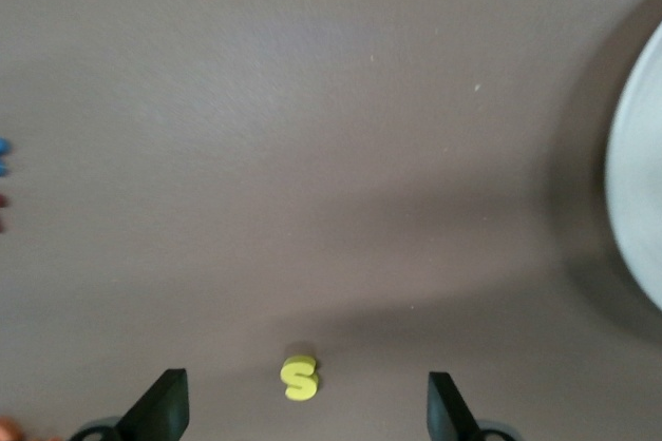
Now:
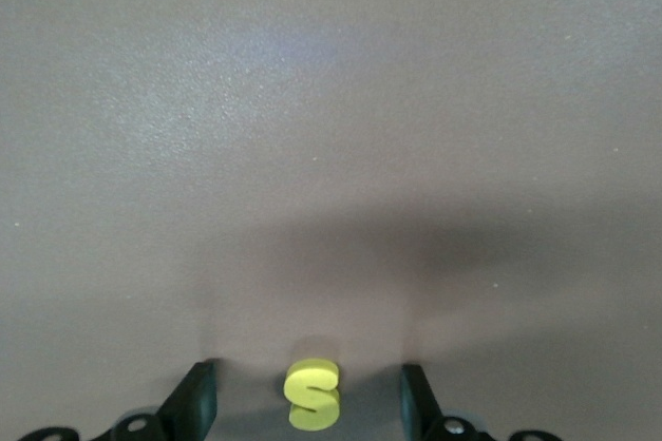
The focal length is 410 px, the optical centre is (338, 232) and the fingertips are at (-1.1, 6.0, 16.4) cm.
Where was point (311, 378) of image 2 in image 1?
[297, 368]
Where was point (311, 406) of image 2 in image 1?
[298, 385]
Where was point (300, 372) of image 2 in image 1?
[290, 365]
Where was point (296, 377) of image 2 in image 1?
[288, 367]
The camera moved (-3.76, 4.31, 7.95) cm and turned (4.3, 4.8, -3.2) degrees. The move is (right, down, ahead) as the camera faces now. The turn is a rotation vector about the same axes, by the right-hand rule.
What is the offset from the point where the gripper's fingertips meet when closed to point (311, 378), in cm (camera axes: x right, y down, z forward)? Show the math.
Match in image 1: (297, 368)
Lens distortion: small
Corrected for the turn = (297, 368) rotated by (-4.3, -4.8, 3.2) degrees = (251, 402)
Shift in x = 251 − 311 = -60 px
Pixels from centre = 251 − 338 = -87 px
Depth = (focal length × move right − pixels from centre × move ahead) ÷ shift = (410 × (-3.76) − (-87) × 7.95) ÷ (-60) = (-1541.6 − (-691.65)) ÷ (-60) = -849.95 ÷ (-60) = 14.2 cm
Right of the camera = (x − centre x) × depth ÷ focal length = (311 − 338) × 14.2 ÷ 410 = -0.9 cm
Down from the camera = (y − centre y) × depth ÷ focal length = (378 − 232) × 14.2 ÷ 410 = 5.1 cm
Offset = (right, down, depth) − fingertips = (-0.9, 5.1, 14.2) − (-1.1, 6.0, 16.4) = (0.2, -0.9, -2.2) cm
If I closed now, would that point be between the fingertips? maybe
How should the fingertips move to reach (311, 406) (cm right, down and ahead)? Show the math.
Match in image 1: (298, 385)
Lens distortion: small
Corrected for the turn = (298, 385) rotated by (-4.3, -4.8, 3.2) degrees = (251, 420)
Shift in x = 251 − 311 = -60 px
Pixels from centre = 251 − 338 = -87 px
Depth = (focal length × move right − pixels from centre × move ahead) ÷ shift = (410 × (-3.76) − (-87) × 7.95) ÷ (-60) = (-1541.6 − (-691.65)) ÷ (-60) = -849.95 ÷ (-60) = 14.2 cm
Right of the camera = (x − centre x) × depth ÷ focal length = (311 − 338) × 14.2 ÷ 410 = -0.9 cm
Down from the camera = (y − centre y) × depth ÷ focal length = (406 − 232) × 14.2 ÷ 410 = 6.0 cm
Offset = (right, down, depth) − fingertips = (-0.9, 6.0, 14.2) − (-1.1, 6.0, 16.4) = (0.2, 0.0, -2.2) cm
If I closed now, would that point be between the fingertips? yes
